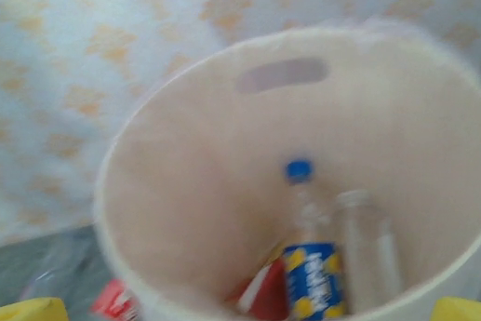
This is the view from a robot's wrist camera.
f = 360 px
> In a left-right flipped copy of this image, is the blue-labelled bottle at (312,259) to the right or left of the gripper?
Left.
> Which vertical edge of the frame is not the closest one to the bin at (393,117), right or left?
Left.
